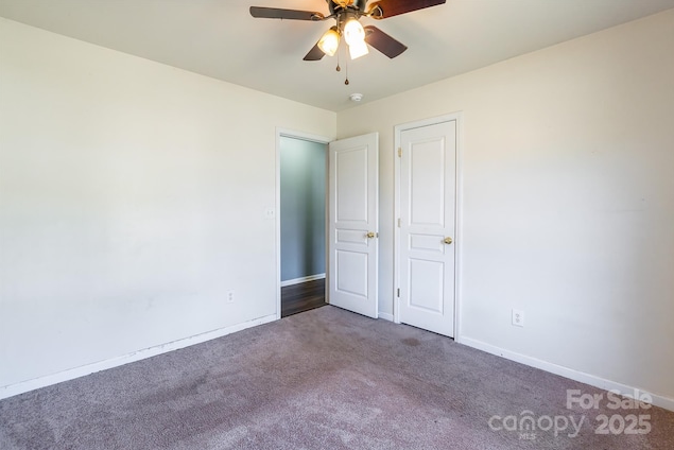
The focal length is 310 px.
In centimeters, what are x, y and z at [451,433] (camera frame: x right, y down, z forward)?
(64, 116, 174)

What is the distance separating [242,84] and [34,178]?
1.86 metres

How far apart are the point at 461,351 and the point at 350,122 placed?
2.81m

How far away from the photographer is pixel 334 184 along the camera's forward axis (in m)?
3.93

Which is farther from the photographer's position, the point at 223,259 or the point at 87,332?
the point at 223,259

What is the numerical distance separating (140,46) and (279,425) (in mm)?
2841

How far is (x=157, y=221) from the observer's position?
2.67 meters

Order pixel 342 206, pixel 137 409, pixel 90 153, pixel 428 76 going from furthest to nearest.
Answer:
pixel 342 206 > pixel 428 76 > pixel 90 153 > pixel 137 409

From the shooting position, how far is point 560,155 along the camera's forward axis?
2333 millimetres

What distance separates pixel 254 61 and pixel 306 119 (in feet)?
3.89

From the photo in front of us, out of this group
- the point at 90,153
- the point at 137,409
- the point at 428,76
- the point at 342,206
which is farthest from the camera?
the point at 342,206

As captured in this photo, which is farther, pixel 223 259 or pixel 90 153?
pixel 223 259

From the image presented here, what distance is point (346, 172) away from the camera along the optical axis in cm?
377

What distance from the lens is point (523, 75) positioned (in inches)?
98.2

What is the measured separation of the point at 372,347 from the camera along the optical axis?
2.83m

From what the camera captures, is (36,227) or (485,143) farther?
(485,143)

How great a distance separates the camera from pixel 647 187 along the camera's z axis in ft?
6.59

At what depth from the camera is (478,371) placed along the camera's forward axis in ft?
7.90

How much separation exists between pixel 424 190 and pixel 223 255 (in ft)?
6.91

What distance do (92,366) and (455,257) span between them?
312 centimetres

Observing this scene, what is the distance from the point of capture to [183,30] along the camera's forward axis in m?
2.17

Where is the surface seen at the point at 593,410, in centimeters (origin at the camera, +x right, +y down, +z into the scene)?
(162, 116, 196)

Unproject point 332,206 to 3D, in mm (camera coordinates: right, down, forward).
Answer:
(-53, -238, 3975)
